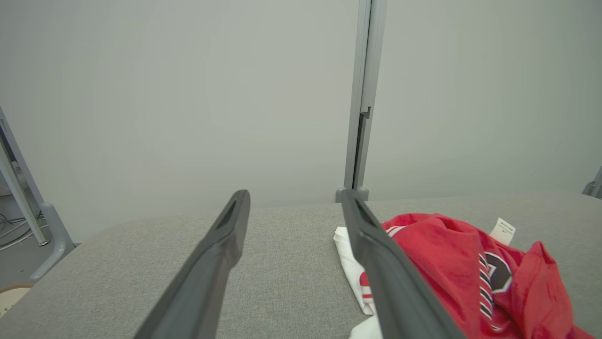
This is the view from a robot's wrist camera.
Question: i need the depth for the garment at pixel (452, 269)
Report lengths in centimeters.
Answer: 19.8

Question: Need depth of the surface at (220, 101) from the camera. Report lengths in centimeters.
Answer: 63.6

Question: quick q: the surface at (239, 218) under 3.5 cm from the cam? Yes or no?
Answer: no

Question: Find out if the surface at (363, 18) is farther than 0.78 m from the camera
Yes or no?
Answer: no

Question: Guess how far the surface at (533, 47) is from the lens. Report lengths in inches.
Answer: 24.8

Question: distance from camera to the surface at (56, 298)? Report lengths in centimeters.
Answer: 26.1

